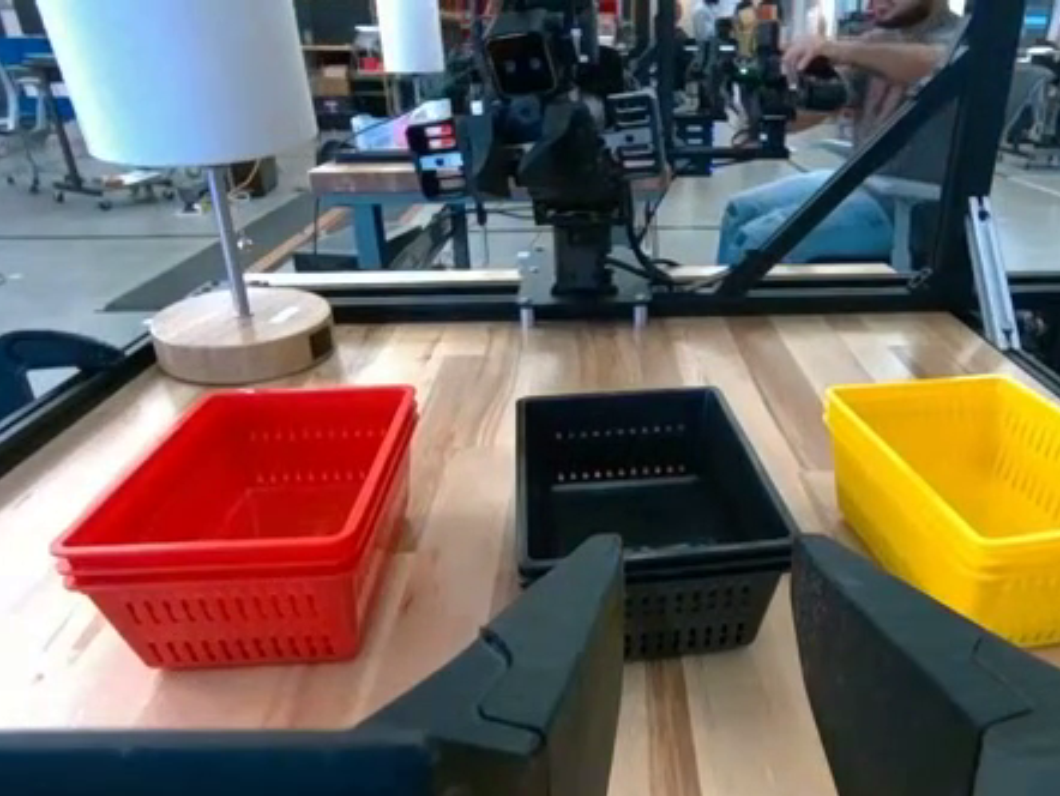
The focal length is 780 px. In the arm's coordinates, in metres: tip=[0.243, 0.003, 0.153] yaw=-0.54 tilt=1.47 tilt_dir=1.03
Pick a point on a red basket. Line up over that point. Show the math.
Red basket: pixel (224, 555)
Spot straight below the gripper: below the picture
Error right in the picture ≈ -0.178 m
Error up in the picture ≈ 0.164 m
Picture right, in the arm's axes = (cos(yaw), sin(yaw)) = (cos(-0.54), sin(-0.54)) = (0.858, -0.514)
Picture up, in the arm's axes = (-sin(yaw), cos(yaw)) = (0.514, 0.858)
Move = error right × picture right + error up × picture up = -0.178 × (0.858, -0.514) + 0.164 × (0.514, 0.858) = (-0.068, 0.232) m
Goal = tip + move = (0.243, 0.003) + (-0.068, 0.232) = (0.175, 0.235) m
Distance to move = √((-0.068)² + 0.232²) = 0.242 m
Already lined up (within 0.02 m)? 0.242 ≥ 0.02, so no
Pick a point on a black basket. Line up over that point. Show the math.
Black basket: pixel (639, 468)
Spot straight below the gripper: below the picture
Error right in the picture ≈ -0.016 m
Error up in the picture ≈ 0.332 m
Picture right, in the arm's axes = (cos(yaw), sin(yaw)) = (cos(-0.54), sin(-0.54)) = (0.858, -0.514)
Picture up, in the arm's axes = (-sin(yaw), cos(yaw)) = (0.514, 0.858)
Move = error right × picture right + error up × picture up = -0.016 × (0.858, -0.514) + 0.332 × (0.514, 0.858) = (0.157, 0.293) m
Goal = tip + move = (0.243, 0.003) + (0.157, 0.293) = (0.400, 0.296) m
Distance to move = √(0.157² + 0.293²) = 0.332 m
Already lined up (within 0.02 m)? 0.332 ≥ 0.02, so no
